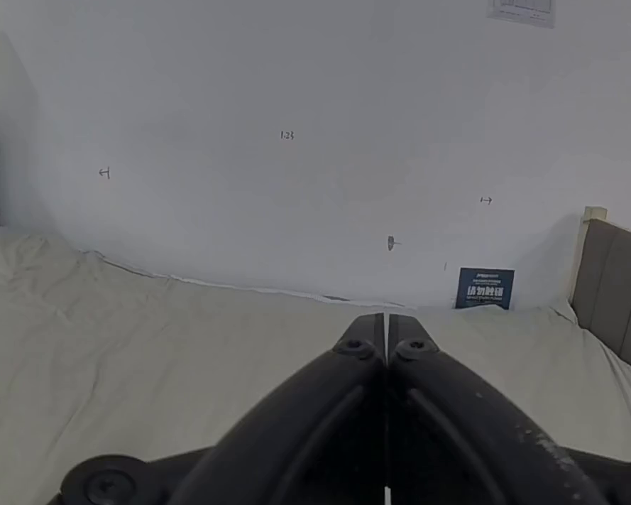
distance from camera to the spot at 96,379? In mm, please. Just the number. 681
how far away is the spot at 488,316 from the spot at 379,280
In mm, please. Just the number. 346
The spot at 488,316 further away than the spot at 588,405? Yes
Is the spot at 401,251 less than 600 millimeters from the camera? No
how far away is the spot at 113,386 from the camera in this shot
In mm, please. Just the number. 675
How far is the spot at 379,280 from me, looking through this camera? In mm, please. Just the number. 1239
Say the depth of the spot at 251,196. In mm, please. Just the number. 1226
